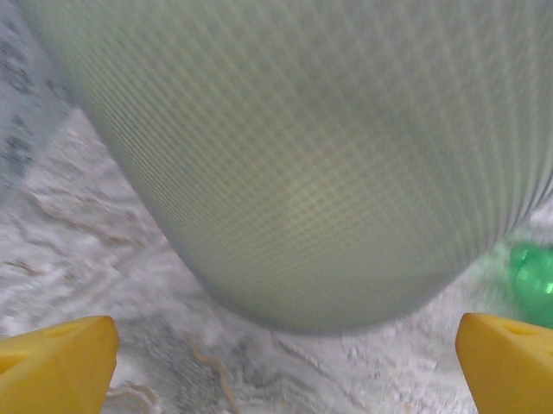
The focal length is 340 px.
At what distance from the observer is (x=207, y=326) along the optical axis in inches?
7.98

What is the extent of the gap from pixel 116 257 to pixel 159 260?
31mm

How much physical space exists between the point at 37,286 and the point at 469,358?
0.246m

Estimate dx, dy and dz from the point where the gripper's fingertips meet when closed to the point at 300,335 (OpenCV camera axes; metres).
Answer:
(0.010, 0.040, 0.105)

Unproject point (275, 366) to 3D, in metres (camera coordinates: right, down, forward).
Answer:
(-0.003, 0.089, 0.189)

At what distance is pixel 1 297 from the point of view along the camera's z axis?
0.215 meters

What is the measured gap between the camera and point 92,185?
27.1cm

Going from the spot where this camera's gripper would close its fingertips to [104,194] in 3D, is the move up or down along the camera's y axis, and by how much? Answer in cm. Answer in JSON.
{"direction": "up", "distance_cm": 4.5}

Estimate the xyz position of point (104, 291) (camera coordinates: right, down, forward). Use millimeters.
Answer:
(-114, 54, 217)

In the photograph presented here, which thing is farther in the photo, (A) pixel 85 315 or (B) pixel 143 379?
(A) pixel 85 315

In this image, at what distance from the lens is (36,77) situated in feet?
1.152

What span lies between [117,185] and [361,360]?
21.9 centimetres

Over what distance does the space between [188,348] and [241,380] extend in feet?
0.118

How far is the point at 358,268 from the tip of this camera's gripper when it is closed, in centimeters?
4.0

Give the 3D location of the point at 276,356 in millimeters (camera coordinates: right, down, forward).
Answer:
(-3, 85, 192)

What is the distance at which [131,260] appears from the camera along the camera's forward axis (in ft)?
0.752

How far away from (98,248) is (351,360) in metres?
0.182

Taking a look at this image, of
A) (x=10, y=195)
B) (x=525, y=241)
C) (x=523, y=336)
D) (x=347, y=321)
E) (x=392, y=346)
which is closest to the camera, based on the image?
(x=523, y=336)

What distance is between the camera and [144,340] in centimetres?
19.8

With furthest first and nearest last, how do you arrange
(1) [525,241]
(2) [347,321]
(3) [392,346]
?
1. (1) [525,241]
2. (3) [392,346]
3. (2) [347,321]

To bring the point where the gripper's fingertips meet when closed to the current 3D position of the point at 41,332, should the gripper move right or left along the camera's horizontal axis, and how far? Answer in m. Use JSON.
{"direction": "left", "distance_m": 0.058}

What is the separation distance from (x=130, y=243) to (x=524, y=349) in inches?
9.04

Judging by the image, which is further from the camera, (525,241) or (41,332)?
(525,241)

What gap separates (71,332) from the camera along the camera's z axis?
79 millimetres

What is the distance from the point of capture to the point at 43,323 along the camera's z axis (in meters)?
0.204

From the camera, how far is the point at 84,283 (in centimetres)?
22.0

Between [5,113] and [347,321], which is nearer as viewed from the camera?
[347,321]
